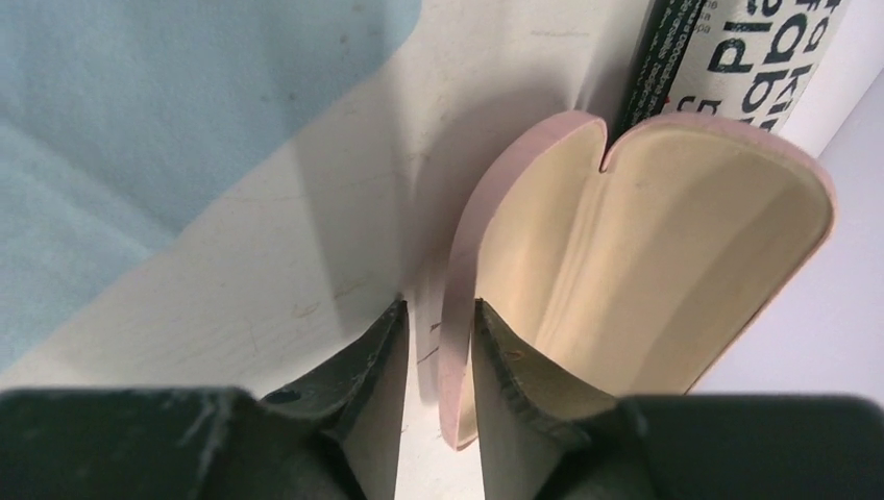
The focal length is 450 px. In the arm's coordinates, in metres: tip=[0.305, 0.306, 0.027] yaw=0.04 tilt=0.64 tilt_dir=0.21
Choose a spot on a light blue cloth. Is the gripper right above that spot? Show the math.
Light blue cloth: at (161, 89)
Spot straight below the gripper: (434, 303)
Gap right in the image ≈ -0.050 m
Gap up in the image ≈ 0.085 m
Image right, in the arm's axes = (cos(yaw), sin(yaw)) = (cos(0.04), sin(0.04)) = (0.999, 0.040)
Image up, in the arm's axes = (-sin(yaw), cos(yaw)) = (-0.040, 0.999)
Move = gap right × image right + gap up × image up = -0.050 × (0.999, 0.040) + 0.085 × (-0.040, 0.999) = (-0.053, 0.083) m
New position = tip + move = (0.305, 0.306) + (-0.053, 0.083) = (0.252, 0.389) m
Distance to move = √((-0.053)² + 0.083²) = 0.098 m
Lined up (within 0.02 m)? 0.098 ≥ 0.02, so no
